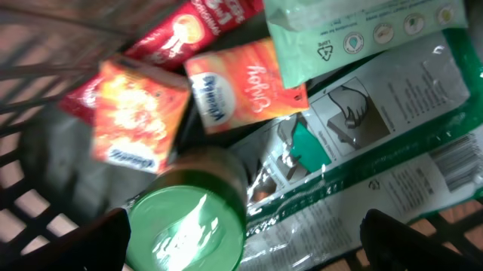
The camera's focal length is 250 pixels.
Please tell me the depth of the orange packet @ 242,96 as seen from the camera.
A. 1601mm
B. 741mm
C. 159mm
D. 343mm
C
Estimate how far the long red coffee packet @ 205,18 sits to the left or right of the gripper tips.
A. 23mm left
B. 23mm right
A
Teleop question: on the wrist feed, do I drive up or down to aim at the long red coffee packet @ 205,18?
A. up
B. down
A
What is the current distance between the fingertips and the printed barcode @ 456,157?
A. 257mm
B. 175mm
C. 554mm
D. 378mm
B
